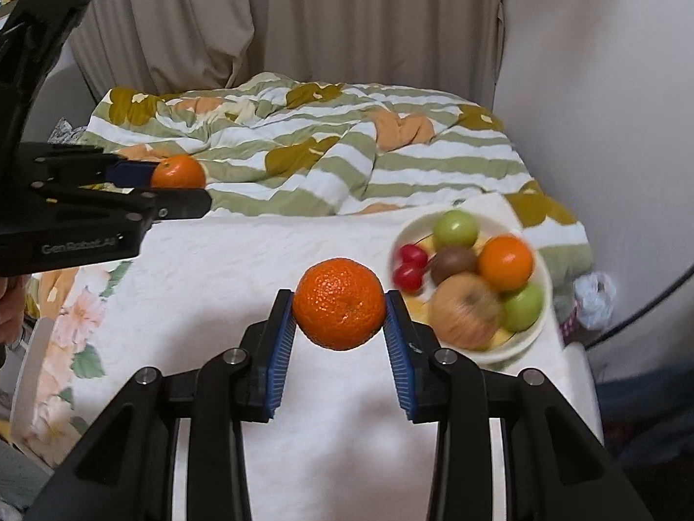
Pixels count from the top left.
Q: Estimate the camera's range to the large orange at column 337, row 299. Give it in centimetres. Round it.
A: 10
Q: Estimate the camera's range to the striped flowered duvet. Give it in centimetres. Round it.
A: 83
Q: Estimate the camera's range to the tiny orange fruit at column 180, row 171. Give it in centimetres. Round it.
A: 16
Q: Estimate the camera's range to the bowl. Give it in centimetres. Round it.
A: 35
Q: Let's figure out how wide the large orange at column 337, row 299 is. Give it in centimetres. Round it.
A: 3
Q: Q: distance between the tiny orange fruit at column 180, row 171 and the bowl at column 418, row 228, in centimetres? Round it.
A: 28
